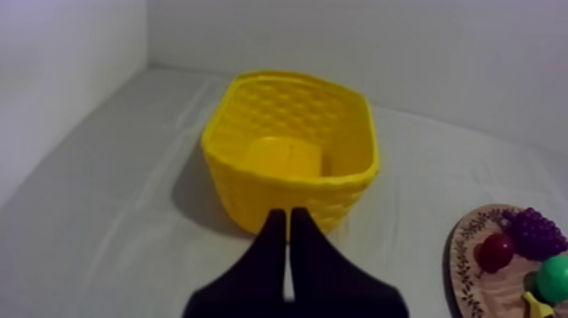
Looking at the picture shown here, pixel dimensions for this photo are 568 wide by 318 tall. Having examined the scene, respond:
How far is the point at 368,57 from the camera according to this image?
25.77 inches

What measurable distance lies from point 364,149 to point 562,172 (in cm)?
65.7

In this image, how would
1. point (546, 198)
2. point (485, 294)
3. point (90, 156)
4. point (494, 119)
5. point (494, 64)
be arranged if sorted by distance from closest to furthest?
point (485, 294)
point (90, 156)
point (546, 198)
point (494, 64)
point (494, 119)

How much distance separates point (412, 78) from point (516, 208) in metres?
0.356

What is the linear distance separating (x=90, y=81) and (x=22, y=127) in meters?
0.182

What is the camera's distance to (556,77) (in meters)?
0.577

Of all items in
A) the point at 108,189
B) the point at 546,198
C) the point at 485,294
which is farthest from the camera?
the point at 546,198

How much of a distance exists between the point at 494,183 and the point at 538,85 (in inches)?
12.53

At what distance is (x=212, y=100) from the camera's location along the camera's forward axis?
639mm

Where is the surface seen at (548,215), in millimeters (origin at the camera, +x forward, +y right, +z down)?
(474, 514, 104)

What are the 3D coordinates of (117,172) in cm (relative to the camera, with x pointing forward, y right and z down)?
(44.7, -24.9, 1.6)

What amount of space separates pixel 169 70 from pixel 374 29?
1.575ft

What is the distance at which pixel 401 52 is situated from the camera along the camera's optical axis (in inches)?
25.01

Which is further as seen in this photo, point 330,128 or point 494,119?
point 494,119

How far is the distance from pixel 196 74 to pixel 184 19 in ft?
0.445

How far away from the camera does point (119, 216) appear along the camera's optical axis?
38.5 centimetres

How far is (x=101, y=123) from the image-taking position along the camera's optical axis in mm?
539

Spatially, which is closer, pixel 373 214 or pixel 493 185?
pixel 373 214

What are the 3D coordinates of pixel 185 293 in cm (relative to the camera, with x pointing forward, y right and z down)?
(31.6, -10.4, 13.9)

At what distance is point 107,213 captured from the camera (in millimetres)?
385

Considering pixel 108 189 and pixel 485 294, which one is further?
pixel 108 189

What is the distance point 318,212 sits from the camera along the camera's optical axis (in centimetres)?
33.8

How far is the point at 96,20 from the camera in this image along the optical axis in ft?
1.618
